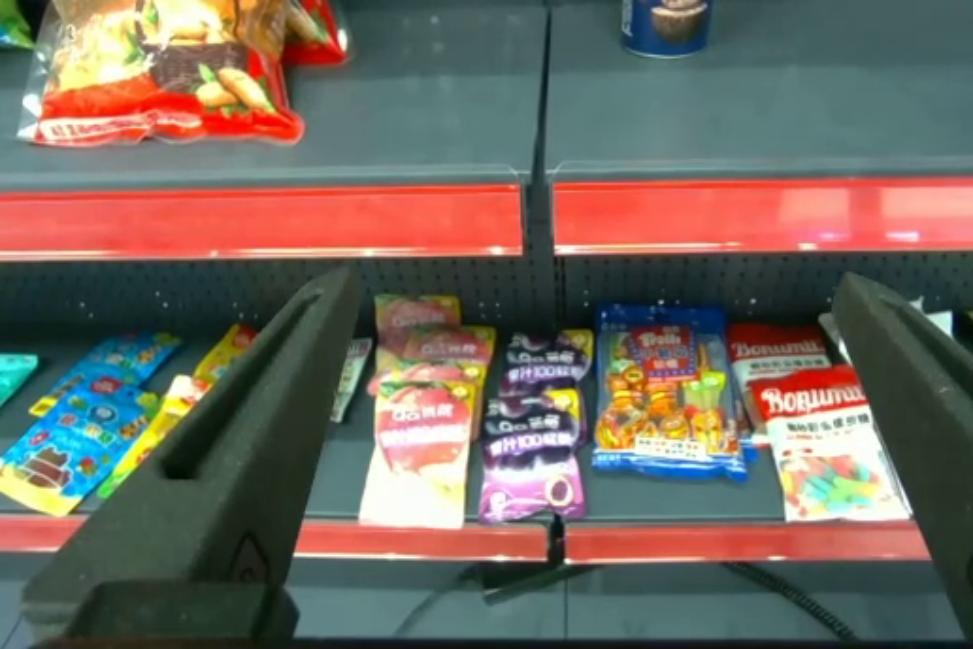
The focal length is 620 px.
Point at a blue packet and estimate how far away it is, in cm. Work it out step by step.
Location: (670, 434)
Edge pixels: (600, 390), (730, 393)
Size in pixels = √((730 - 600)² + (393 - 390)²) = 130 px
Real size ≈ 14.5 cm
Distance = focal length × real size / size in pixels = 620 × 14.5 / 130 = 69.2 cm
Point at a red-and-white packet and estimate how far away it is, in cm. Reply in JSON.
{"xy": [774, 349], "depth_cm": 75.5}
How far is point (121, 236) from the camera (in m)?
0.365
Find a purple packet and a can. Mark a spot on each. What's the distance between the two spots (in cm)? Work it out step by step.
Purple packet: pixel (530, 423), depth ≈ 69.2 cm
Can: pixel (657, 10), depth ≈ 43.8 cm
Difference in the image plane ≈ 34.9 cm
Depth difference = 69.2 - 43.8 = 25.4 cm
Distance = √(difference in the image plane² + depth difference²) = √(34.9² + 25.4²) = 43.2 cm
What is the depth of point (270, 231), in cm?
35.6
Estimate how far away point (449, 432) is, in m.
0.667
